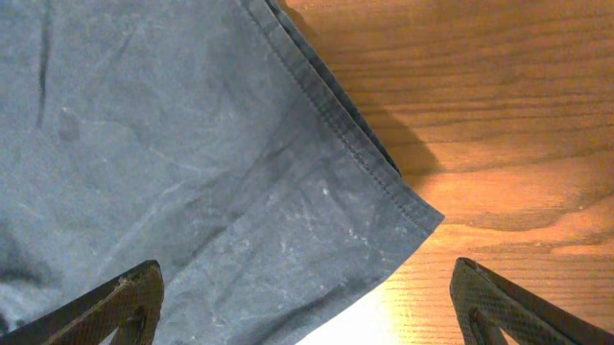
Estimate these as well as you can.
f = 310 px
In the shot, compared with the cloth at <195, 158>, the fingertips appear lower.
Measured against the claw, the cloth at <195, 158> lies left.
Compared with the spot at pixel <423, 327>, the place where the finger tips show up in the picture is higher.
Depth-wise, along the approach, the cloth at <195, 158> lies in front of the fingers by 0.11 m.
